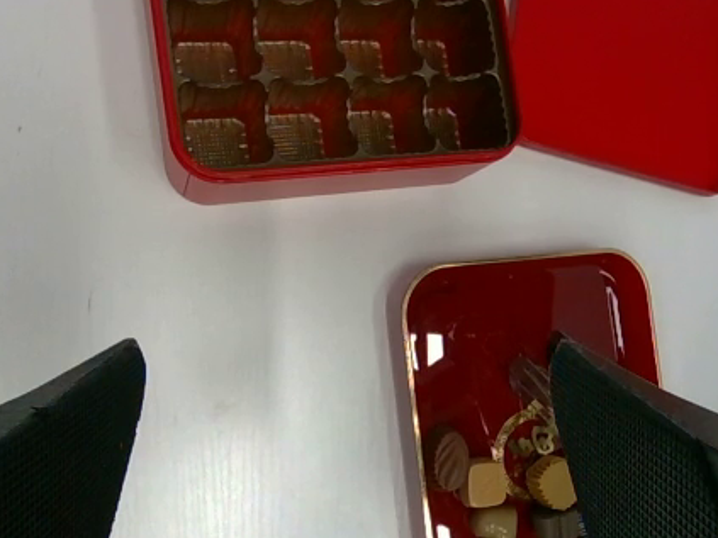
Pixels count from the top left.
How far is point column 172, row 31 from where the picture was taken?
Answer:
Roughly 34.1cm
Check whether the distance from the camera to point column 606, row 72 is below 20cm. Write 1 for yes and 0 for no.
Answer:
0
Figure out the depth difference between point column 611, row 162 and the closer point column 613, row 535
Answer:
Roughly 31.6cm
